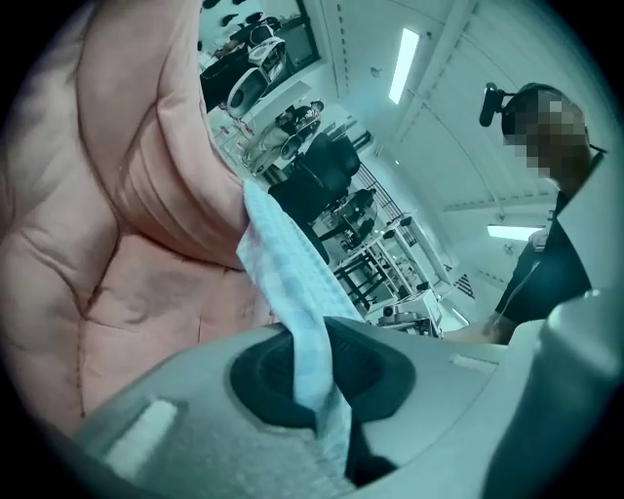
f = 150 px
1. When you look at this picture and think about how far things are from the camera, which would you say is nearer, the checked cloth @ (283,264) or the surface at (221,140)?
the checked cloth @ (283,264)
2. Next: the surface at (419,294) or the surface at (193,339), which is closer to the camera?
the surface at (193,339)
3. What's the depth of the surface at (274,152) in this frame?
2.15m
4. I need to know: is the surface at (306,153) over 0.6m from the camera?
yes
5. What is the depth value of the surface at (269,171)?
2.73m
6. Give me the depth of the surface at (256,132).
2.15m
7. Not the pixel distance, the real one: how far is the surface at (193,339) from the surface at (419,294)?
0.44m
8. How distant is the surface at (256,132) from the surface at (269,171)?
0.79m
